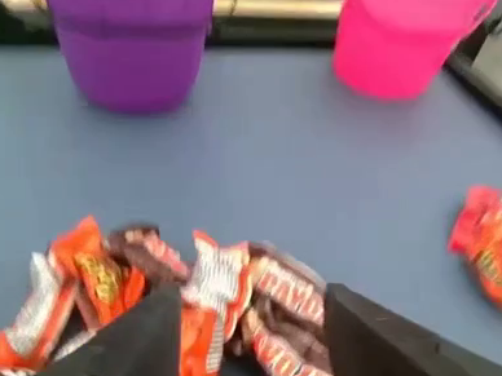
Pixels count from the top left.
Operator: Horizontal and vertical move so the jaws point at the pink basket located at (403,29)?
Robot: right 6.4 inches, up 3.7 inches
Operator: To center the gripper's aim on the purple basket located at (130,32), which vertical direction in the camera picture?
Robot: up
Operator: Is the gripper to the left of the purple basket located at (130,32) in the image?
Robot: no
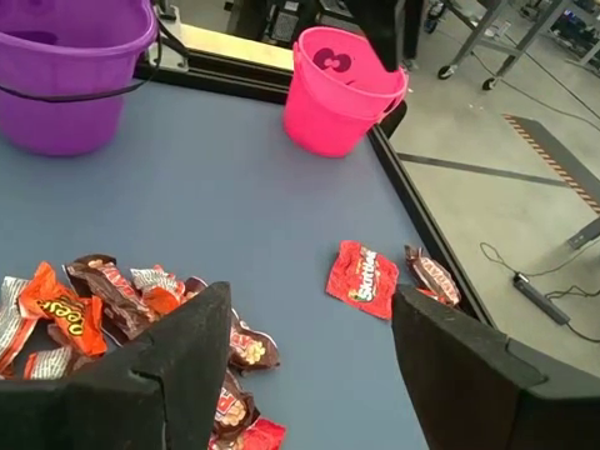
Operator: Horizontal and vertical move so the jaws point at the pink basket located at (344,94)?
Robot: right 2.6 inches, up 1.4 inches
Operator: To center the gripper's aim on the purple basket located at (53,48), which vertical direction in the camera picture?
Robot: up
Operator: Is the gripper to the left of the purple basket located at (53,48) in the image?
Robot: no
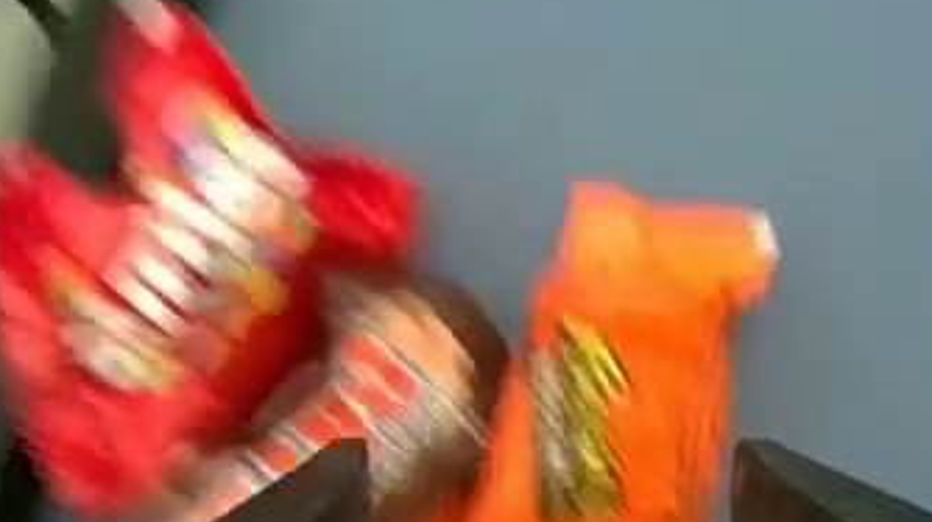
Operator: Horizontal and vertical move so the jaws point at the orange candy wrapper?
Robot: right 0.2 inches, down 0.3 inches
